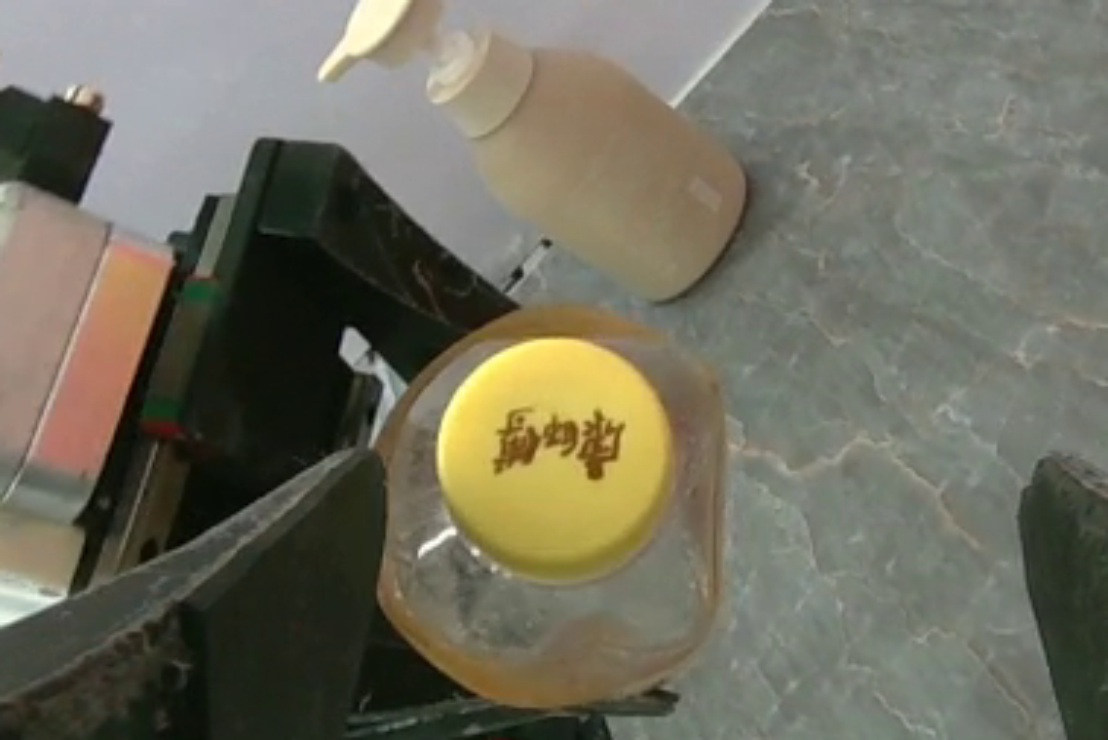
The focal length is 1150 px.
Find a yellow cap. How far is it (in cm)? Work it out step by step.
Pixel: (556, 457)
Endpoints: (555, 340), (555, 580)
Span in the image = 580 - 340 = 240 px
True span ≈ 3.0 cm
Distance from the camera = focal length · true span / span in the image = 1150 · 3.0 / 240 = 14.4 cm
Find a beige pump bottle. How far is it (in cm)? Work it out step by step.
Pixel: (577, 147)
Endpoints: (494, 193), (591, 54)
Span in the image = √((591 - 494)² + (193 - 54)²) = 169 px
True span ≈ 7.7 cm
Distance from the camera = focal length · true span / span in the image = 1150 · 7.7 / 169 = 52.4 cm
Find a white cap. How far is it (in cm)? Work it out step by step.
Pixel: (477, 74)
Endpoints: (354, 12), (518, 104)
Span in the image = √((518 - 354)² + (104 - 12)²) = 188 px
True span ≈ 7.7 cm
Distance from the camera = focal length · true span / span in the image = 1150 · 7.7 / 188 = 47.1 cm
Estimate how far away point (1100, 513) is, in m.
0.121
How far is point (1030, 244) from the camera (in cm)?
46.6
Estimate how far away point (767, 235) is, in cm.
57.3
